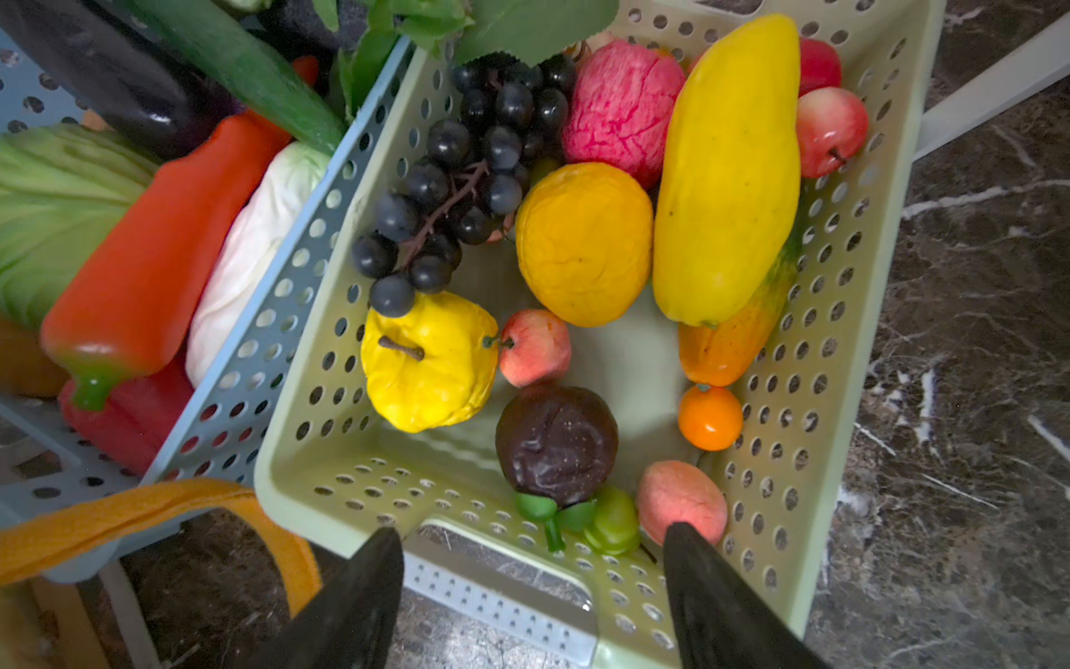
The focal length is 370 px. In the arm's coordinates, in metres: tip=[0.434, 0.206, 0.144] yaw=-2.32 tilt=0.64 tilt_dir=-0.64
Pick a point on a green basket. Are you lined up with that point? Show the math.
Green basket: at (856, 243)
Spot straight below the gripper: (544, 482)
Offset right in the image ≈ 0.136 m
Offset up in the image ≈ 0.096 m
Image right, in the arm's axes = (cos(yaw), sin(yaw)) = (cos(-2.32), sin(-2.32)) = (-0.681, -0.732)
Image up, in the arm's axes = (-sin(yaw), cos(yaw)) = (0.732, -0.681)
Move = offset right × image right + offset up × image up = 0.136 × (-0.681, -0.732) + 0.096 × (0.732, -0.681) = (-0.022, -0.165) m
Target = tip + move = (0.434, 0.206) + (-0.022, -0.165) = (0.412, 0.041) m
Distance to move = √((-0.022)² + (-0.165)²) = 0.166 m
Lined up (within 0.02 m)? 0.166 ≥ 0.02, so no
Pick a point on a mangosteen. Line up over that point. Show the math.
Mangosteen: at (555, 444)
Spot straight below the gripper: (544, 482)
Offset right in the image ≈ 0.005 m
Offset up in the image ≈ 0.015 m
Image right, in the arm's axes = (cos(yaw), sin(yaw)) = (cos(-2.32), sin(-2.32)) = (-0.681, -0.732)
Image up, in the arm's axes = (-sin(yaw), cos(yaw)) = (0.732, -0.681)
Move = offset right × image right + offset up × image up = 0.005 × (-0.681, -0.732) + 0.015 × (0.732, -0.681) = (0.008, -0.014) m
Target = tip + move = (0.434, 0.206) + (0.008, -0.014) = (0.442, 0.192) m
Distance to move = √(0.008² + (-0.014)²) = 0.016 m
Lined up before moving (within 0.02 m)? 0.016 < 0.02, so yes
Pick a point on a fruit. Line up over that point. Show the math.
Fruit: at (583, 243)
Spot straight below the gripper: (544, 482)
Offset right in the image ≈ 0.018 m
Offset up in the image ≈ 0.095 m
Image right, in the arm's axes = (cos(yaw), sin(yaw)) = (cos(-2.32), sin(-2.32)) = (-0.681, -0.732)
Image up, in the arm's axes = (-sin(yaw), cos(yaw)) = (0.732, -0.681)
Move = offset right × image right + offset up × image up = 0.018 × (-0.681, -0.732) + 0.095 × (0.732, -0.681) = (0.057, -0.078) m
Target = tip + move = (0.434, 0.206) + (0.057, -0.078) = (0.491, 0.128) m
Distance to move = √(0.057² + (-0.078)²) = 0.097 m
Lined up before moving (within 0.02 m)? 0.097 ≥ 0.02, so no
